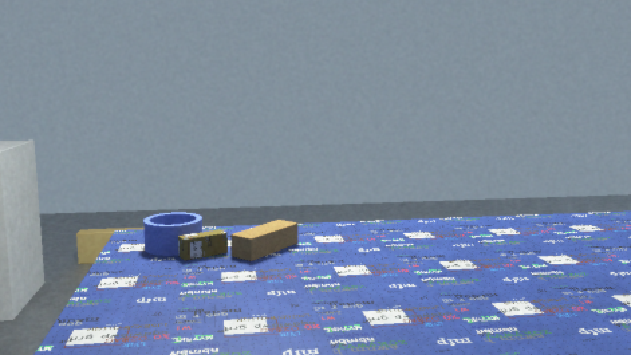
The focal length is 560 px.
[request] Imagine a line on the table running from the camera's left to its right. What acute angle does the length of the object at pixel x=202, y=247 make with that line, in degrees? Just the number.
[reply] 35
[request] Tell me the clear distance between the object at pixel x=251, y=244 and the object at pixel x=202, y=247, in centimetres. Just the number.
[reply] 1.7
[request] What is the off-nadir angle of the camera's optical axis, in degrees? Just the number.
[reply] 80
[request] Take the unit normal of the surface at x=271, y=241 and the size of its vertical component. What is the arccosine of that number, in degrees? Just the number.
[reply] 90
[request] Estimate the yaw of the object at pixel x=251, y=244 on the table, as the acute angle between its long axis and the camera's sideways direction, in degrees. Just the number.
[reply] 55
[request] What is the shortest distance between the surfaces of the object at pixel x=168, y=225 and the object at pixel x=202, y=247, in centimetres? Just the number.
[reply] 0.8
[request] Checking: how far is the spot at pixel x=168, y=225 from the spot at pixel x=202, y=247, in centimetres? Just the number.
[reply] 6.6
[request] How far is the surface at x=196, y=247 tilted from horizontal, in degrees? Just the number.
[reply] 90
